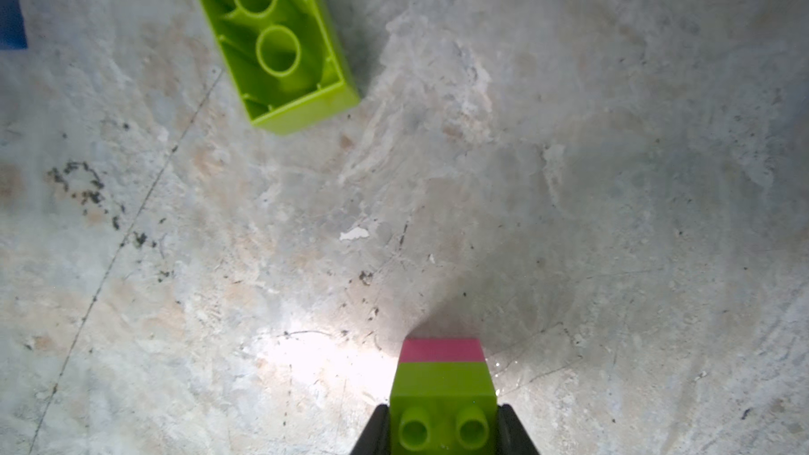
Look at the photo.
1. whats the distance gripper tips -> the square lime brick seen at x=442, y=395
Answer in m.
My estimate: 0.015 m.
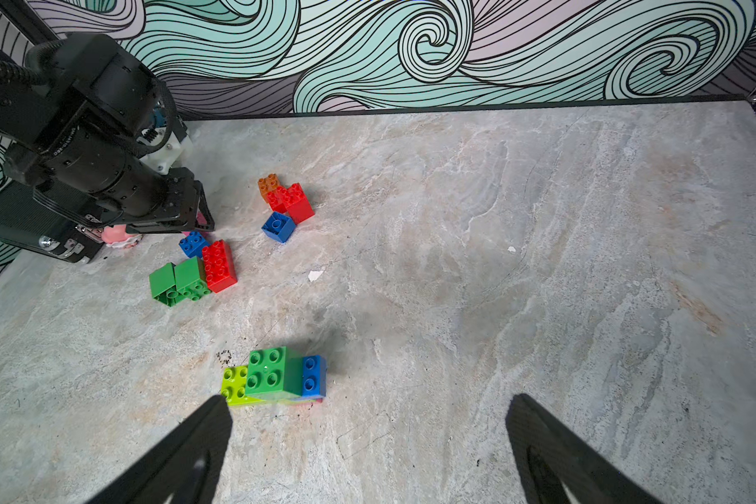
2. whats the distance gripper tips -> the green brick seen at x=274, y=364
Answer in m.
My estimate: 0.156 m.
